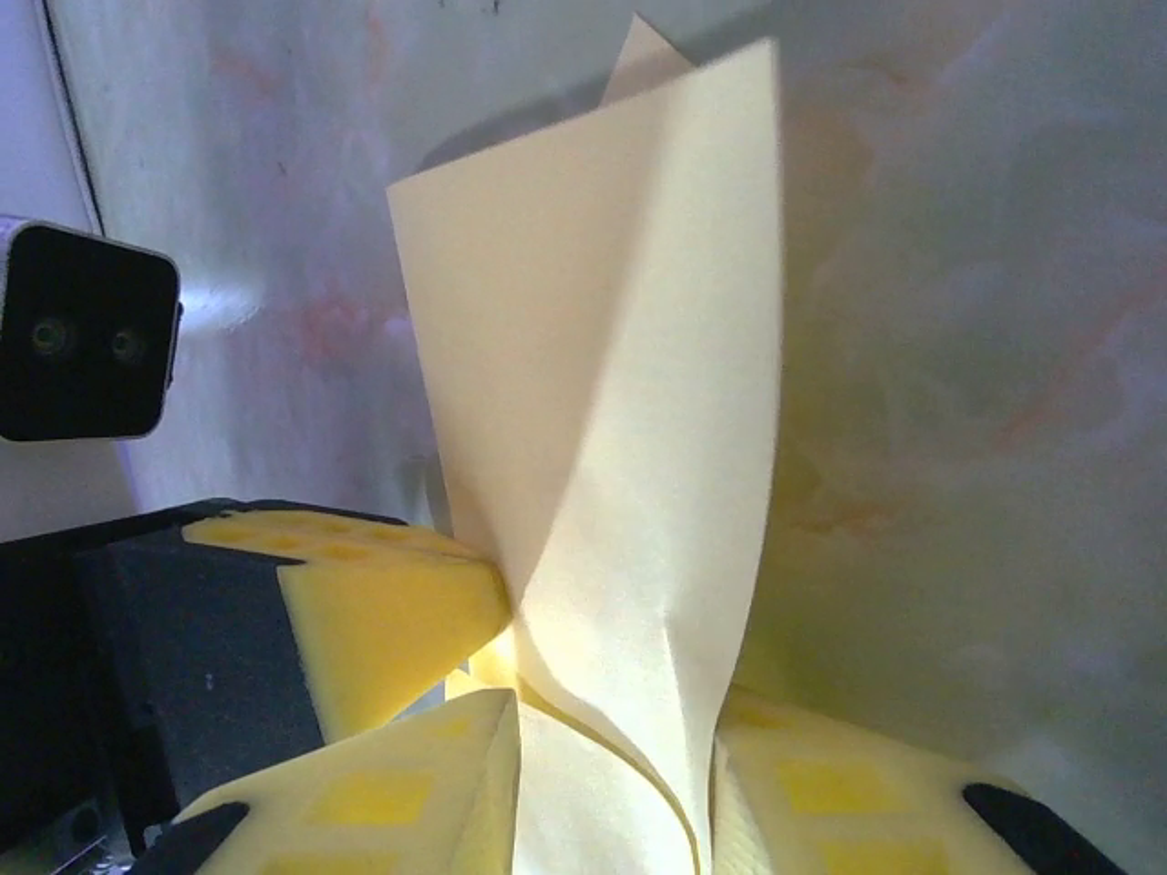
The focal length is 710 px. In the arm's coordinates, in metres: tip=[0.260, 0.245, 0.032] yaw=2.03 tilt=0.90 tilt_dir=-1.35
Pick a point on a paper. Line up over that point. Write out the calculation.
Paper: at (593, 263)
Spot straight below the gripper: (699, 664)
Gap right in the image ≈ -0.020 m
Gap up in the image ≈ 0.058 m
Image right, in the arm's axes = (cos(yaw), sin(yaw)) = (cos(2.03), sin(2.03)) = (-0.443, 0.896)
Image up, in the arm's axes = (-sin(yaw), cos(yaw)) = (-0.896, -0.443)
Move = gap right * image right + gap up * image up = -0.020 * (-0.443, 0.896) + 0.058 * (-0.896, -0.443) = (-0.043, -0.044) m
Goal = tip + move = (0.260, 0.245) + (-0.043, -0.044) = (0.217, 0.201) m
Distance to move = sqrt((-0.043)^2 + (-0.044)^2) = 0.062 m
Lined up to begin with (within 0.02 m)? 0.062 >= 0.02, so no
